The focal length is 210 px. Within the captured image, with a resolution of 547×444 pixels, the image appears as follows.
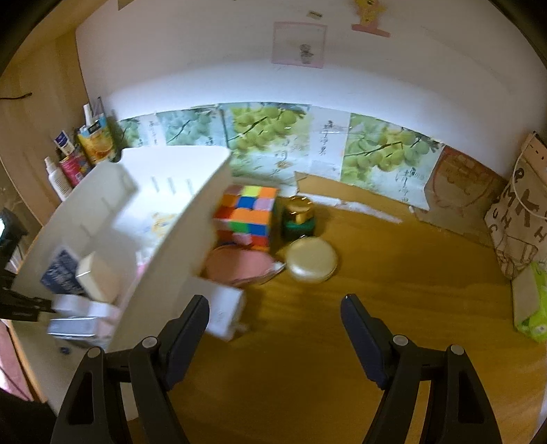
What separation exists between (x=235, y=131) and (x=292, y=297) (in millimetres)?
299

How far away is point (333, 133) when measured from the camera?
31.1 centimetres

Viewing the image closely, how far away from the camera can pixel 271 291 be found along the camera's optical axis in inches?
8.28

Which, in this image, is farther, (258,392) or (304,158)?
(304,158)

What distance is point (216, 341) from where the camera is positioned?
17.4cm

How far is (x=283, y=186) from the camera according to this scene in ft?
1.04

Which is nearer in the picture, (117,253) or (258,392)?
(258,392)

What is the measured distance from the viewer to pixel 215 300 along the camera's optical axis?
17.7 cm

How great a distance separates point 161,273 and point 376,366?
0.16m

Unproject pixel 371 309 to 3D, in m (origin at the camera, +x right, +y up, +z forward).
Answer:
(0.101, -0.088, 0.190)

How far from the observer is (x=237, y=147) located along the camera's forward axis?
0.39m

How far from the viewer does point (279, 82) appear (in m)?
0.27

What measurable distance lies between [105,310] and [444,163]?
1.659ft

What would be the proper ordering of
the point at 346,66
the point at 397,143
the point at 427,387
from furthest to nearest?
the point at 397,143, the point at 346,66, the point at 427,387

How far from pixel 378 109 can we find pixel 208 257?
0.30 metres

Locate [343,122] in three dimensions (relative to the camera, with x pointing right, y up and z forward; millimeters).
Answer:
(105, 153, 291)

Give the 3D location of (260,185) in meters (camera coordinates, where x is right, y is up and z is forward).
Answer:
(-0.019, 0.056, 0.321)

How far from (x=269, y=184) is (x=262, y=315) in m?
0.20

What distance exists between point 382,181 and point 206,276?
307mm

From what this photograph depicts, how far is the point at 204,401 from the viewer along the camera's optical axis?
13.4cm

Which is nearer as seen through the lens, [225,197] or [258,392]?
[258,392]

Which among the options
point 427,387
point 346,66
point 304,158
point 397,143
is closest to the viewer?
point 427,387

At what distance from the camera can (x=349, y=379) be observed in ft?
0.48
